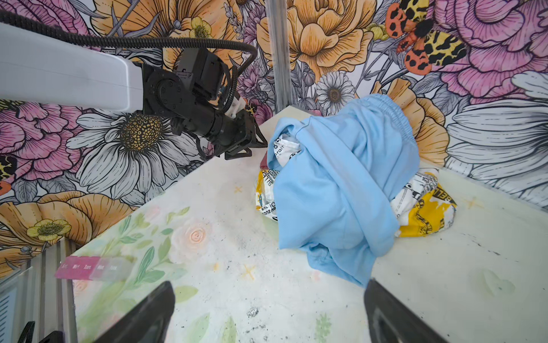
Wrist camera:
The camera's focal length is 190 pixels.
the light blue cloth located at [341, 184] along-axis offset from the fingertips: 18.3 cm
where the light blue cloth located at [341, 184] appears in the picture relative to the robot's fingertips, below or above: above
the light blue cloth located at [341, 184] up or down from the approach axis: down
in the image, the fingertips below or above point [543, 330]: above
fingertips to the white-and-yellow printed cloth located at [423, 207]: 34.6 cm
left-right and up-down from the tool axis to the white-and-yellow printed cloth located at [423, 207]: right: 26.3 cm; down: 9.3 cm
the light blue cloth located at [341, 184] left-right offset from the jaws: right: 10.8 cm
